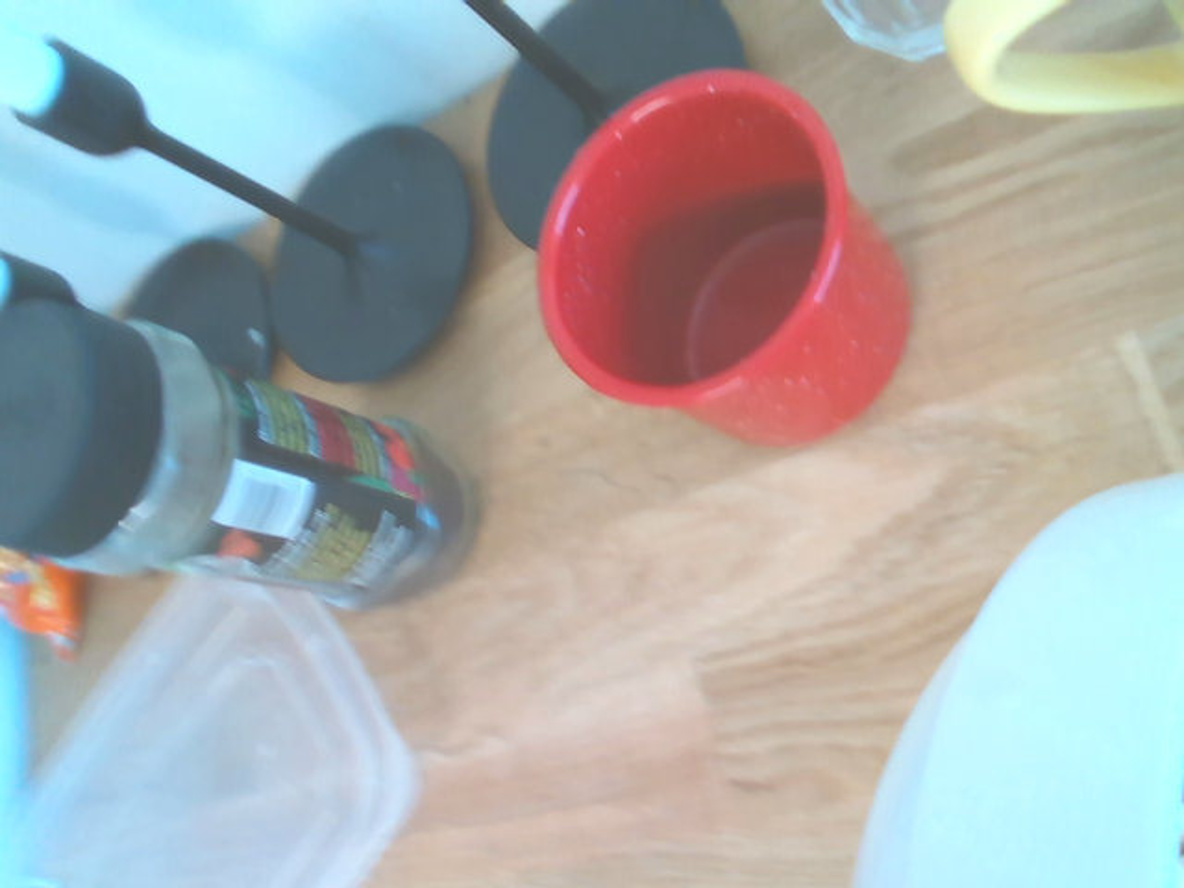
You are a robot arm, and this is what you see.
width of the red cup, in m?
roughly 0.08m
